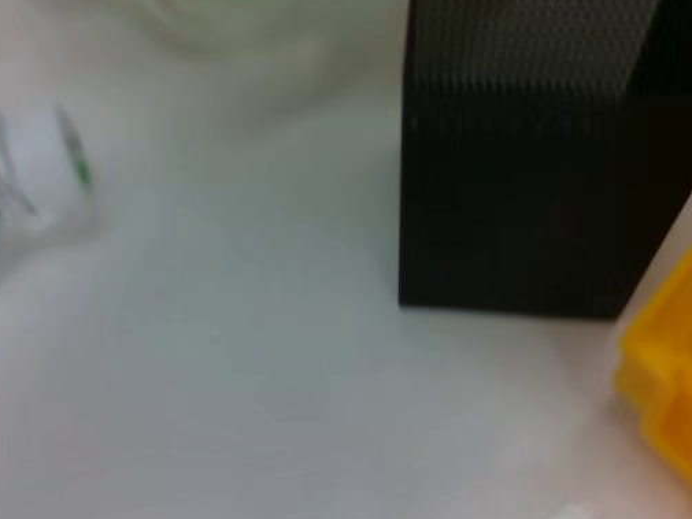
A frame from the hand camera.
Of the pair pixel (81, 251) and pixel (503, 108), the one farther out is pixel (81, 251).
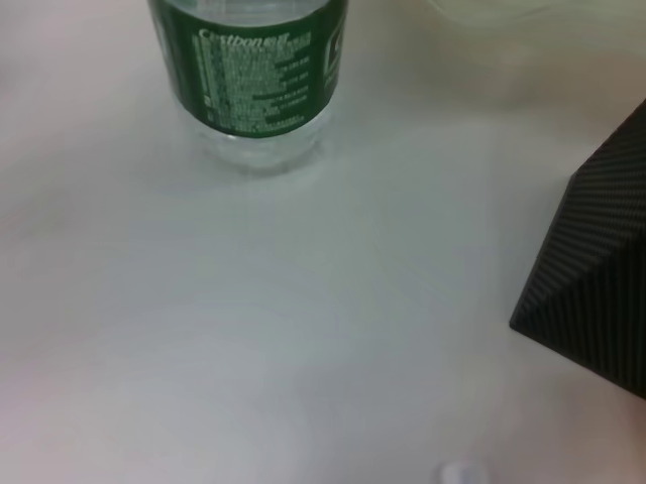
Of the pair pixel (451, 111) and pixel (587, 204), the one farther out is pixel (451, 111).
